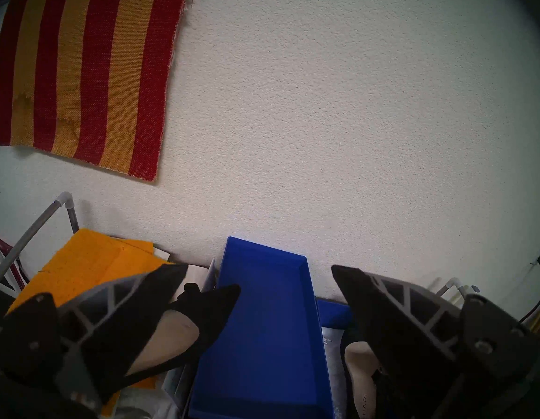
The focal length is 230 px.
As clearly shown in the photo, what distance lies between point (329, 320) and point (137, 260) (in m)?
0.406

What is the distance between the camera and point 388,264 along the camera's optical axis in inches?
20.19

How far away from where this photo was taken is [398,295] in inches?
3.05

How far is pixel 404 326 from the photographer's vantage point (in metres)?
0.066

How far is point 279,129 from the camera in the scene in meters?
0.337

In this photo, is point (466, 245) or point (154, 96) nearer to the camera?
point (154, 96)

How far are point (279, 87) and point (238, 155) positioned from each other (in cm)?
11.8

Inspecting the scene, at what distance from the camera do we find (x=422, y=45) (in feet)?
0.870

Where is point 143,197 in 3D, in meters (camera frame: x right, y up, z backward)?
(-0.236, 0.022, -0.402)

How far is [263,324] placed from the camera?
1.154ft

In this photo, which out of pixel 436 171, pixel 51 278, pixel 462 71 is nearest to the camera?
pixel 51 278

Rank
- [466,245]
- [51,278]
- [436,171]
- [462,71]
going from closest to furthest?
[51,278] < [462,71] < [436,171] < [466,245]

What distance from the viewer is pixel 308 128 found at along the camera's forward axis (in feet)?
1.104

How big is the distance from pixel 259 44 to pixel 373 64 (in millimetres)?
156

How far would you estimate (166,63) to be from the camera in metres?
0.266

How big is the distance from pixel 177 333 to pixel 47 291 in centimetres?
18.5

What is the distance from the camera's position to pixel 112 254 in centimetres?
32.8

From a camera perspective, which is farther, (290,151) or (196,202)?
(196,202)

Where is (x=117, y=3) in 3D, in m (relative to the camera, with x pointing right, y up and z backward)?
(-0.196, 0.269, -0.220)

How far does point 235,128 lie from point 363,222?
295 millimetres

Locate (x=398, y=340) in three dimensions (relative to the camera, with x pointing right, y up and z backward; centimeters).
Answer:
(4.2, -4.2, -6.8)

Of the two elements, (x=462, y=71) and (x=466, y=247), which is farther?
(x=466, y=247)

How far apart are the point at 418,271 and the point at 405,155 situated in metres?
0.327
